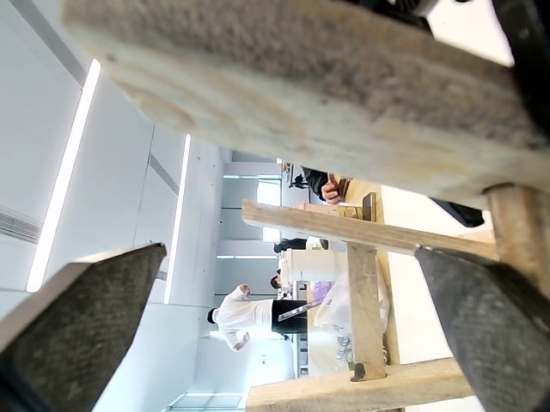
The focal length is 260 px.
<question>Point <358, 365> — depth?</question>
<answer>About 0.173 meters</answer>
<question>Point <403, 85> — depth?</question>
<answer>About 0.055 meters</answer>
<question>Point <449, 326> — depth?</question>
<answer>About 0.069 meters</answer>
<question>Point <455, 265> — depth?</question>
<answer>About 0.066 meters</answer>
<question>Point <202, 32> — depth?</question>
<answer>About 0.056 meters</answer>
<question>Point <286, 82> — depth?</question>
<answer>About 0.060 meters</answer>
